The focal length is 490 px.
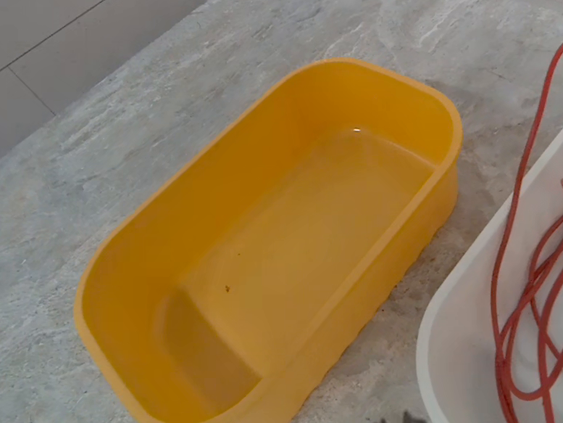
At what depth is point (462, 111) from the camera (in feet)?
1.23

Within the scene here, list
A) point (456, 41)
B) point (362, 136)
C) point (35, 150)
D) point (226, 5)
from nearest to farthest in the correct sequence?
point (362, 136)
point (456, 41)
point (35, 150)
point (226, 5)

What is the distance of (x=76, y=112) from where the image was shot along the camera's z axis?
23.71 inches

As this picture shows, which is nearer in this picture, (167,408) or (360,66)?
(167,408)

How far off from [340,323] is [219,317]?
4.49 inches

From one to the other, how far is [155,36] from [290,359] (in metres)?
0.56

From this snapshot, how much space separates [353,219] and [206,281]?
11.4 cm

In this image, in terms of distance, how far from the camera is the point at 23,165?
57.7 cm

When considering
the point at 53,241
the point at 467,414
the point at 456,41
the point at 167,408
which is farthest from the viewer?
the point at 53,241

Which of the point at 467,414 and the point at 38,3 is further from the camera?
the point at 38,3

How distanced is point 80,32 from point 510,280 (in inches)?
23.26

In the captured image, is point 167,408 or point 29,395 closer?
point 167,408

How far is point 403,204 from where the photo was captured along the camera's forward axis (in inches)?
13.48

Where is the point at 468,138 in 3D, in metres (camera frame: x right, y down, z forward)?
(0.146, -0.052, 0.358)

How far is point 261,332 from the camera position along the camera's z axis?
0.34 metres

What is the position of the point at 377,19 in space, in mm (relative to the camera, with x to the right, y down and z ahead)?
(101, -187, 492)

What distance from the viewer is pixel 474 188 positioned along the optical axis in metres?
0.33

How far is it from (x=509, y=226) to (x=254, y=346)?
0.18 meters

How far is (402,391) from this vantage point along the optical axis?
28.1cm

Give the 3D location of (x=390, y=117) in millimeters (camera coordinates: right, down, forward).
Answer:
(84, -66, 364)

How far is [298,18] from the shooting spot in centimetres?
55.0

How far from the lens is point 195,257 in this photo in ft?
1.28

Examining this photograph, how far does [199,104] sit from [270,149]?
159 mm
